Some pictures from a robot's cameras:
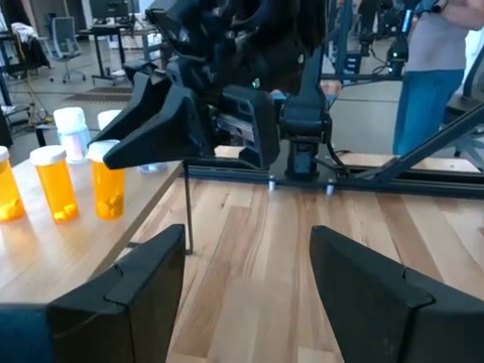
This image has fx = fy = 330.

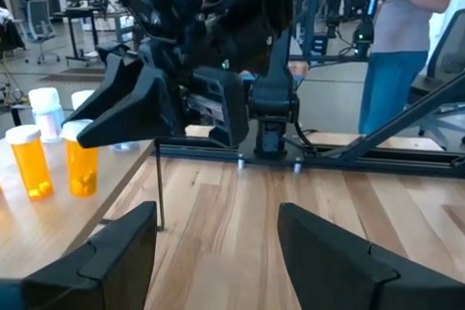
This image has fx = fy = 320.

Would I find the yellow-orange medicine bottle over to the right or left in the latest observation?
left
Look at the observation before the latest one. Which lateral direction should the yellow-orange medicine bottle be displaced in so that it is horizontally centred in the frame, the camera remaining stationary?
right
